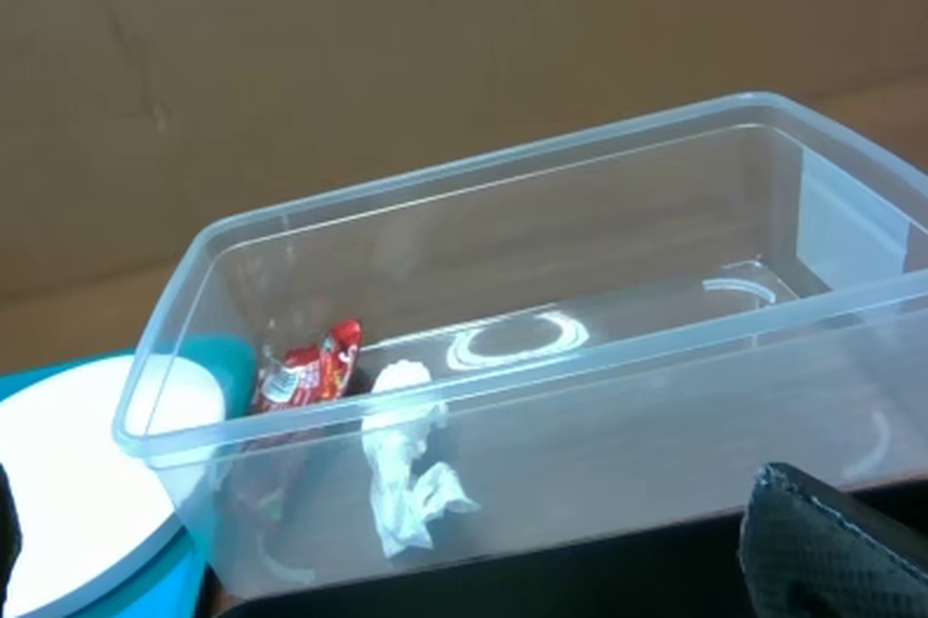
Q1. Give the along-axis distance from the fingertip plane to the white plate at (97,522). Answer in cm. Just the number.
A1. 20.5

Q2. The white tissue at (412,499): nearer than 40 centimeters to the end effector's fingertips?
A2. yes

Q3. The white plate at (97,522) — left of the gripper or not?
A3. yes

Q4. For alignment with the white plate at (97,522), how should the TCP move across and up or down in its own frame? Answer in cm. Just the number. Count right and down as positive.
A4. [-13.9, 21.8]

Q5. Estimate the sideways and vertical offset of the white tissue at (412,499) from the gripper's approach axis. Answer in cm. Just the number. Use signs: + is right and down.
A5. [1.3, 14.0]

